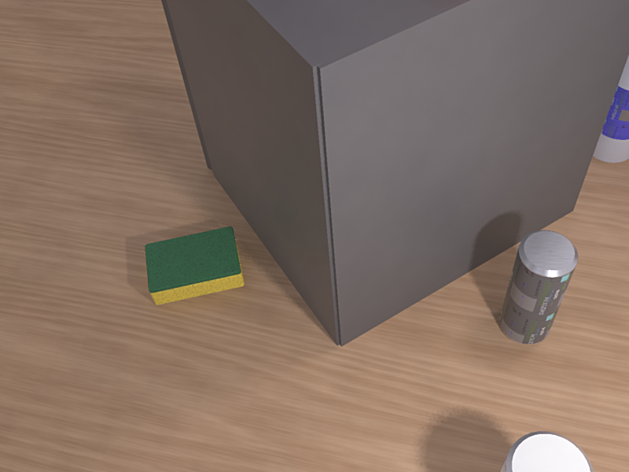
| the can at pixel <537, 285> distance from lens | 64.5 centimetres |
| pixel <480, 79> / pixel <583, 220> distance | 34.7 centimetres |
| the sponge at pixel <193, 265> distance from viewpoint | 78.5 centimetres |
